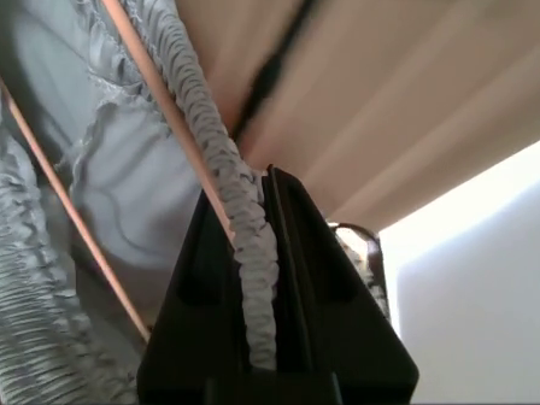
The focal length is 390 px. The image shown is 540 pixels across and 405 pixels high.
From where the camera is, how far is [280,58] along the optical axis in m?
0.854

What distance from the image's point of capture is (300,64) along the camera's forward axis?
871 mm

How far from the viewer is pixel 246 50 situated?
0.832 metres

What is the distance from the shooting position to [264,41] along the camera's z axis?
81.4 cm

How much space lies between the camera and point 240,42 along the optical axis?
32.01 inches

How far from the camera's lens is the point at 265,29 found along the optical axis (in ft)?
2.580

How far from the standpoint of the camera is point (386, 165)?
115.2cm
